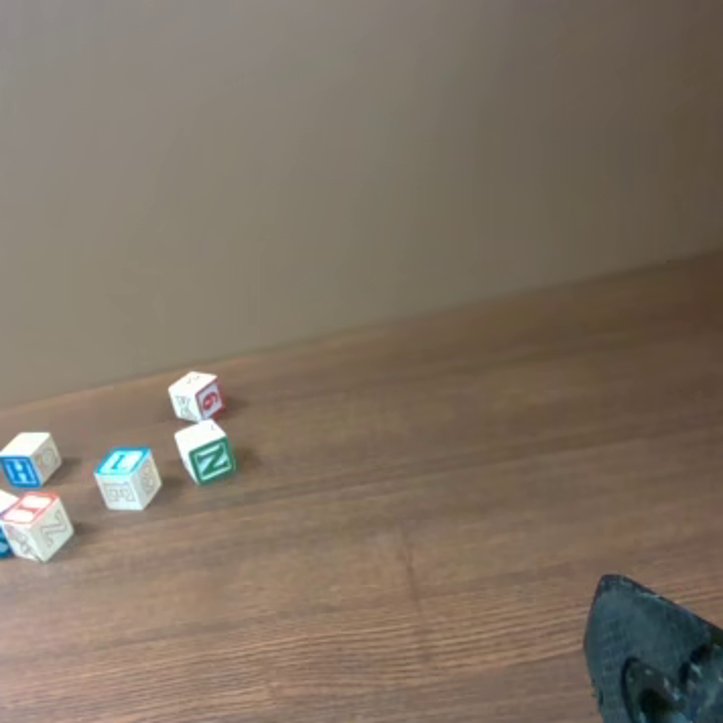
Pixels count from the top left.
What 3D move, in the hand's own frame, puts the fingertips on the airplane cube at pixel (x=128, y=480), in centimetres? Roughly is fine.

10 centimeters to the left, 18 centimeters down and 29 centimeters forward.

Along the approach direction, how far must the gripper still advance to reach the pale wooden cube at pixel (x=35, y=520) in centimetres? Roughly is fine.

26 centimeters.

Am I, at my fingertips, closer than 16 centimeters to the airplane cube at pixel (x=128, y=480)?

No.

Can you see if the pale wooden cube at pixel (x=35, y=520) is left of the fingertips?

Yes.

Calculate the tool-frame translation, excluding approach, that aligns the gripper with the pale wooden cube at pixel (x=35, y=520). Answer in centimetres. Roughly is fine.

15 centimeters to the left and 19 centimeters down.

